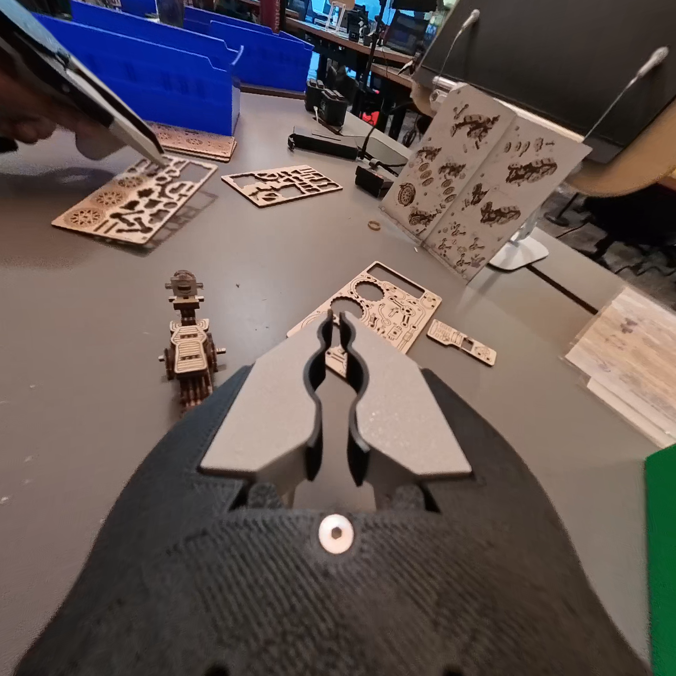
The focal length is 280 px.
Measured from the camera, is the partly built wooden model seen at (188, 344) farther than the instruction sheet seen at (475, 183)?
no
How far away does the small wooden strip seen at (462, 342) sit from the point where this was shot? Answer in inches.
11.1 in
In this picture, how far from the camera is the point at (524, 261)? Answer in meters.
0.426 m
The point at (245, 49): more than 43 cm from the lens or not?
yes
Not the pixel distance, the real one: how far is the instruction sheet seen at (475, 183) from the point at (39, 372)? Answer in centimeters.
44.2 cm
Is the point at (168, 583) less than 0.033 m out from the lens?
no
